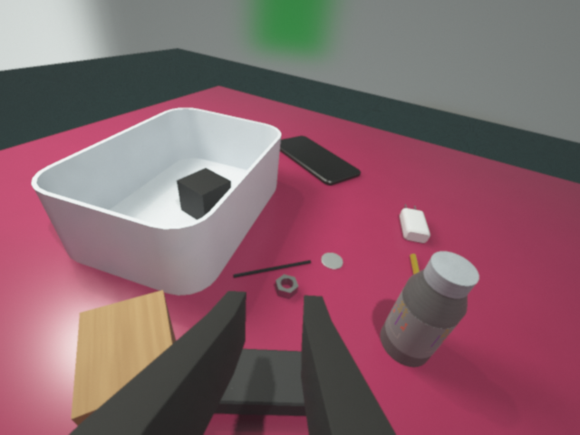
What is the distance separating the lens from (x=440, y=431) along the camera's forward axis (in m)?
0.202

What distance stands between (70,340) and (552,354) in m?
0.402

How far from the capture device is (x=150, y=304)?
183mm

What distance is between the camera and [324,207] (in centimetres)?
39.8

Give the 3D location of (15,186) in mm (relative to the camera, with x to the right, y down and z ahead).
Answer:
(-340, -39, 363)

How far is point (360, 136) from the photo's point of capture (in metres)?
0.612

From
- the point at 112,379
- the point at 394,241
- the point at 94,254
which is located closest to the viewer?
the point at 112,379

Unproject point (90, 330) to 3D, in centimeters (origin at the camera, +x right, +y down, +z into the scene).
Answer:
(-11.4, 6.4, 16.6)

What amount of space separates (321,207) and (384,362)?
20.8 centimetres

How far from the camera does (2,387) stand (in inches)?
7.69

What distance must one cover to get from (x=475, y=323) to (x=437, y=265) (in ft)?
0.431

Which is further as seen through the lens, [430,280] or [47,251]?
[47,251]

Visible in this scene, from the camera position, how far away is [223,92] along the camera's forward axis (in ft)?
2.443

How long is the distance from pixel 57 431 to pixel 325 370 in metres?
0.206

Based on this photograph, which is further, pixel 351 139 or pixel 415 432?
pixel 351 139

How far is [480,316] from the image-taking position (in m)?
0.282

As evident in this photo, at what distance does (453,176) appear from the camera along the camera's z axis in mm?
512
